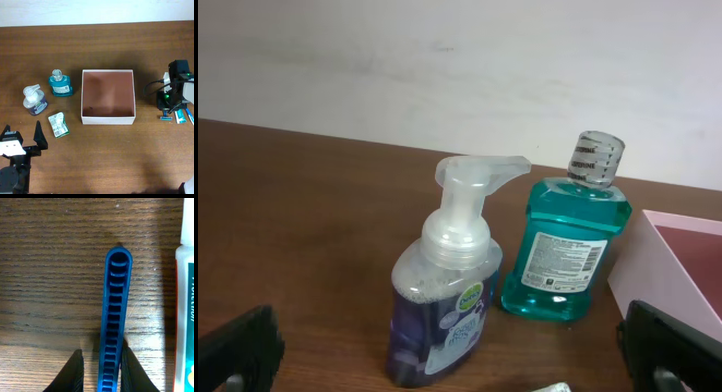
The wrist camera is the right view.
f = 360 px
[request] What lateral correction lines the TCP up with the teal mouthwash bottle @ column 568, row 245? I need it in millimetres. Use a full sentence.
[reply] Taken left-right from the claw, the teal mouthwash bottle @ column 568, row 245 is located 89 millimetres right.
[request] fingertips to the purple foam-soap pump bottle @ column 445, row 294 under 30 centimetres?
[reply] Yep.
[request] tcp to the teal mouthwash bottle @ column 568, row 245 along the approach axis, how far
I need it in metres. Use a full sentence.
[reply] The approach-axis offset between the TCP and the teal mouthwash bottle @ column 568, row 245 is 0.158 metres.
